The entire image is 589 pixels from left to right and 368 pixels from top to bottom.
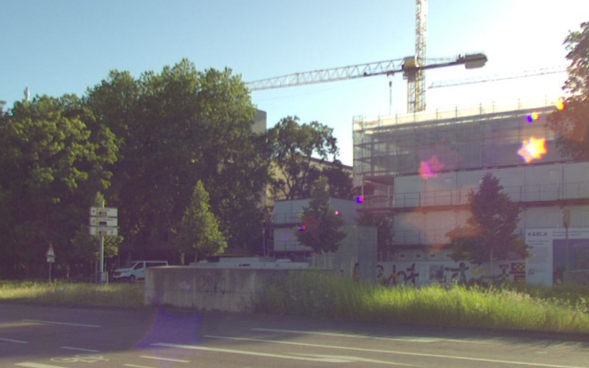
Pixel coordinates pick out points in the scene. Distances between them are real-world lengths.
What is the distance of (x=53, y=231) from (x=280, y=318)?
51.8 m

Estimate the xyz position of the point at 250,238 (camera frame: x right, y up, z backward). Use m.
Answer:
(-5.19, -6.13, -79.08)

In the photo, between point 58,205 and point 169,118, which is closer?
point 58,205

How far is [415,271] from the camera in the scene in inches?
2052

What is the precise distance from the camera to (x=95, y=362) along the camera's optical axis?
31.5 ft

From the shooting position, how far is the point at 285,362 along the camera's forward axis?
935 centimetres

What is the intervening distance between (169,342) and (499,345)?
18.1ft

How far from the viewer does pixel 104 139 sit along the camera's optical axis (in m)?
67.1

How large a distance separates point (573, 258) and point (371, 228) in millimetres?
14314

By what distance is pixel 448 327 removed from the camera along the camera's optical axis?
13156mm

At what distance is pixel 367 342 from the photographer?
11.7m

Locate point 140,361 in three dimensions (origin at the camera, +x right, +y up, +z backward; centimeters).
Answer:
(-226, -253, -978)

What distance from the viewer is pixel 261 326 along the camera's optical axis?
14.5 meters

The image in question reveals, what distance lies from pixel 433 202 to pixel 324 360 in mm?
45082

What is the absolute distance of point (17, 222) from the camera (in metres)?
65.7

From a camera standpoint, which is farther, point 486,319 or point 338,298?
point 338,298

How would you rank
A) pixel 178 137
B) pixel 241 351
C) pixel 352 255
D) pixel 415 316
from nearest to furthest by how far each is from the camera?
pixel 241 351, pixel 415 316, pixel 352 255, pixel 178 137

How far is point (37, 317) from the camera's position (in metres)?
17.3

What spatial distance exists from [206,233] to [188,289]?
22482 millimetres

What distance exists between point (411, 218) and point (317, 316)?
132 ft

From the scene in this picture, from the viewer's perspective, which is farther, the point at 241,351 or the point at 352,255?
the point at 352,255

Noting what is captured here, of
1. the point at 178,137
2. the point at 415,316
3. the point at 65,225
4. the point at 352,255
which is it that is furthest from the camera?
the point at 178,137

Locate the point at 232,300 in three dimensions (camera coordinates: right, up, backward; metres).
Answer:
(-1.54, -2.78, -16.58)
